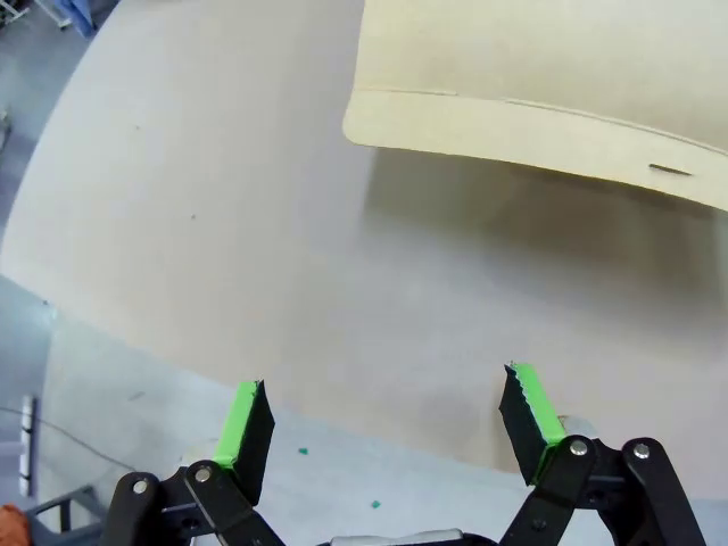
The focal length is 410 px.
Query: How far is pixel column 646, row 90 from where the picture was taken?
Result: Approximately 0.105 m.
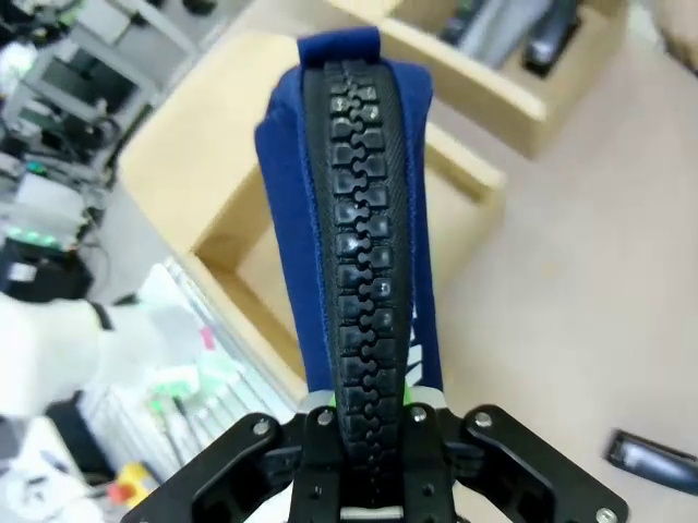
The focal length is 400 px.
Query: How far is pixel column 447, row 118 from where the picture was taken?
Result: Approximately 0.393 m.
